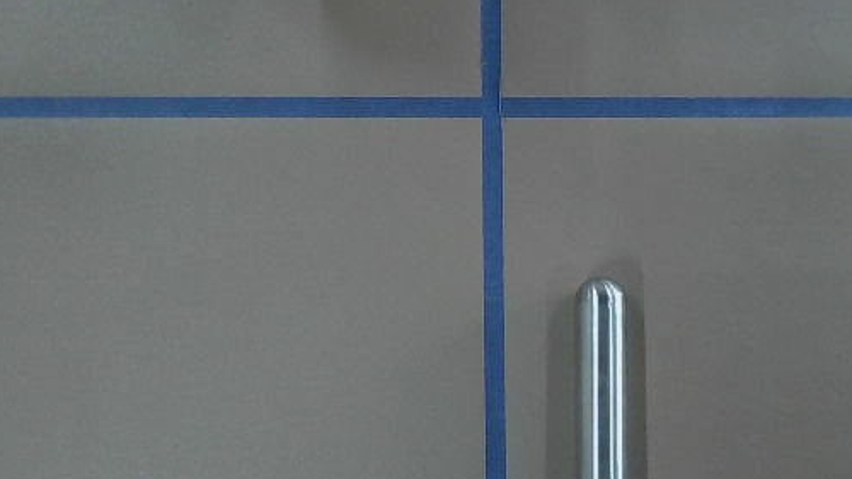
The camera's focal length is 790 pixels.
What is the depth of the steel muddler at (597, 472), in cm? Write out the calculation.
Real size ~ 2.1 cm
Opposite edges: (580, 472), (624, 472)
Apparent size = 624 - 580 = 44 px
Depth = focal length * real size / apparent size = 790 * 2.1 / 44 = 37.7 cm
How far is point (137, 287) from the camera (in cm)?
37.5
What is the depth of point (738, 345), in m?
0.393
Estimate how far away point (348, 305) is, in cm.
38.1
